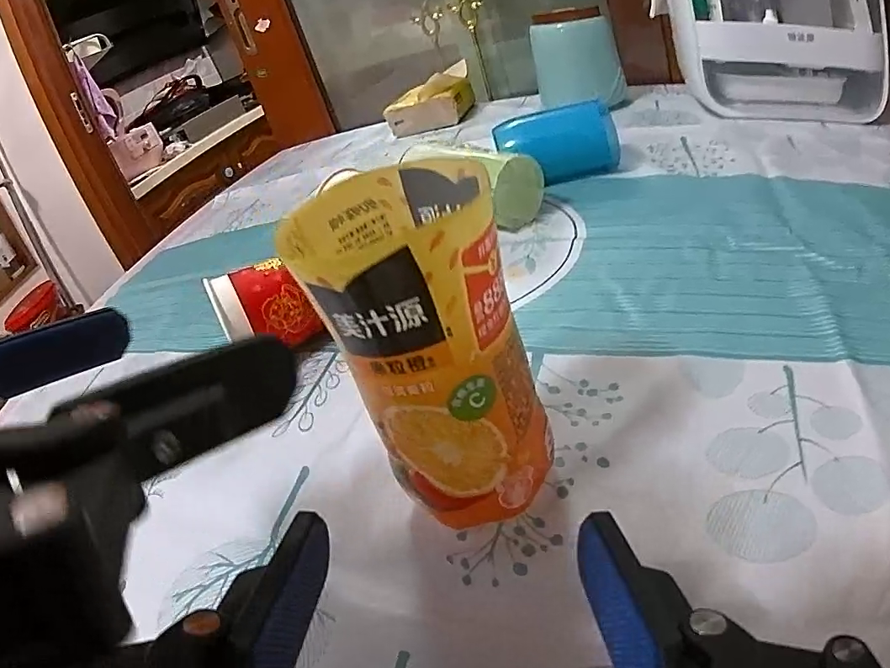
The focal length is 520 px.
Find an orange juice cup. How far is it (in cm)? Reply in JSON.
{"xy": [392, 253], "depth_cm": 11.6}
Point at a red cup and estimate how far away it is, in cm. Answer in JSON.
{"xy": [262, 299], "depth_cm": 29.0}
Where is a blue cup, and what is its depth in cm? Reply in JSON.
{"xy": [574, 139], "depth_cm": 38.4}
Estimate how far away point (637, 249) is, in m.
0.311
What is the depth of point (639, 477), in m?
0.195
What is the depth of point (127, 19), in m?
1.430
